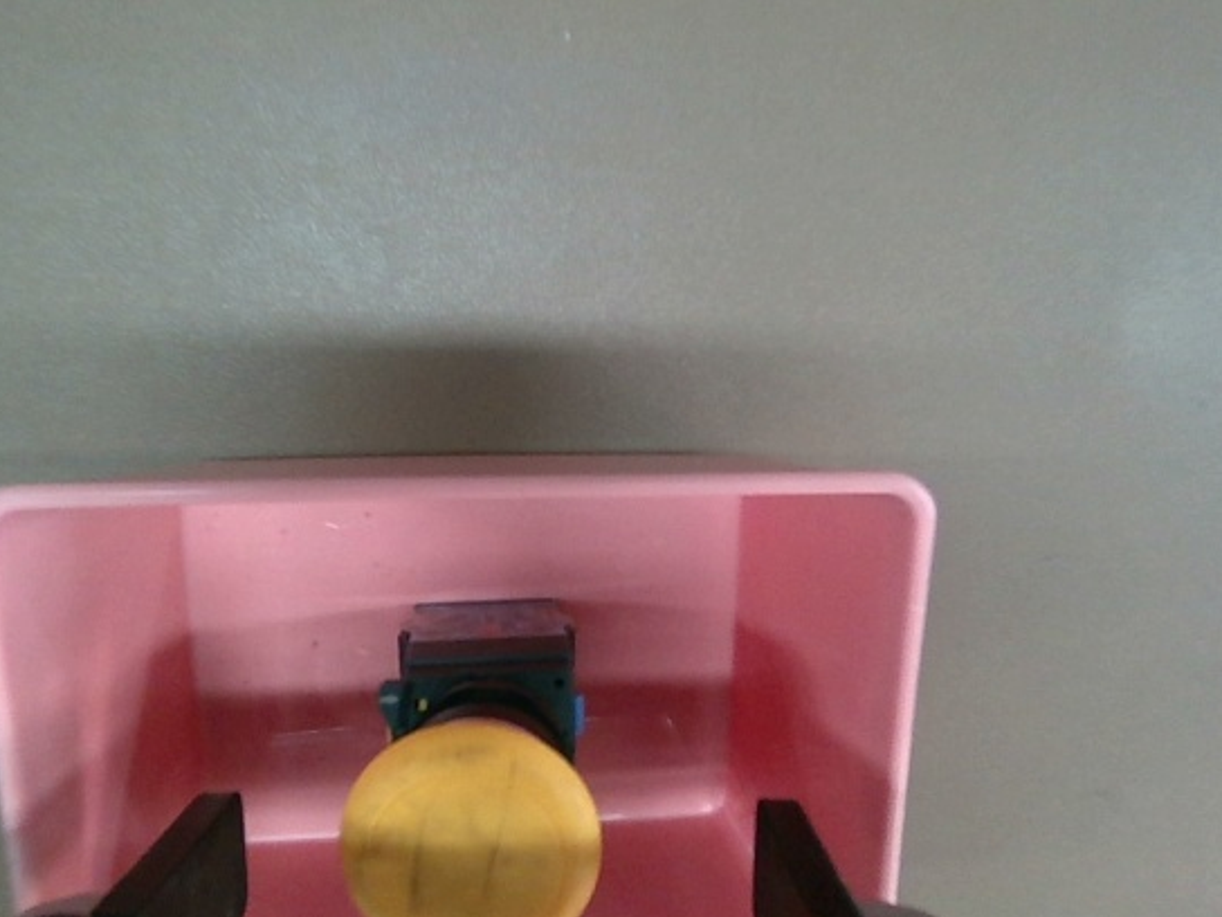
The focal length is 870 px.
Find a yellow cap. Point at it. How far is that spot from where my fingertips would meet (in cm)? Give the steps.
Where the fingertips would meet: at (507, 821), depth ~ 16.4 cm
Yellow cap: at (472, 825), depth ~ 12.3 cm
Ahead = object depth - fingertip depth = 12.3 - 16.4 = -4.1 cm
Right of the fingertips ~ -0.2 cm
Down from the fingertips ~ -1.4 cm
Distance = sqrt(ahead**2 + right**2 + down**2) = sqrt((-4.1)**2 + (-0.2)**2 + (-1.4)**2) = 4.3 cm
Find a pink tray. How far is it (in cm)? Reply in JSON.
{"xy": [183, 634], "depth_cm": 18.7}
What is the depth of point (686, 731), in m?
0.22
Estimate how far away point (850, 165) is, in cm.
19.5
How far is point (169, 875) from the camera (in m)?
0.12
